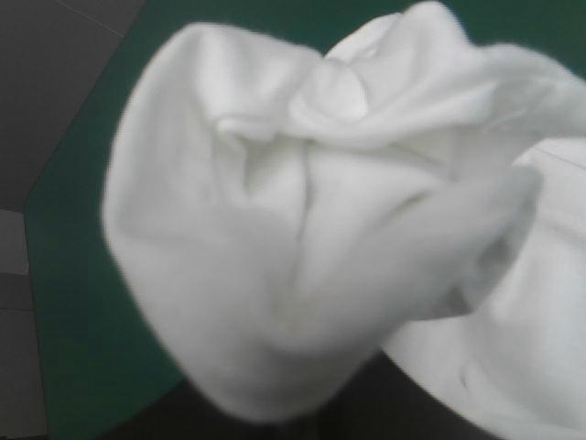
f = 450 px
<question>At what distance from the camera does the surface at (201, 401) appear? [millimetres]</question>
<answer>69 millimetres</answer>
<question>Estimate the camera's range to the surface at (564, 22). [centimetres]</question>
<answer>18.8 centimetres</answer>
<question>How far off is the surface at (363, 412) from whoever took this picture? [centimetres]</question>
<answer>6.6 centimetres</answer>
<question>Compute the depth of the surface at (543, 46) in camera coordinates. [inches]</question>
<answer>7.5 inches</answer>
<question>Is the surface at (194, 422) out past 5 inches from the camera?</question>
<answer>No</answer>
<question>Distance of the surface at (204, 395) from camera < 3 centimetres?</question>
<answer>No</answer>
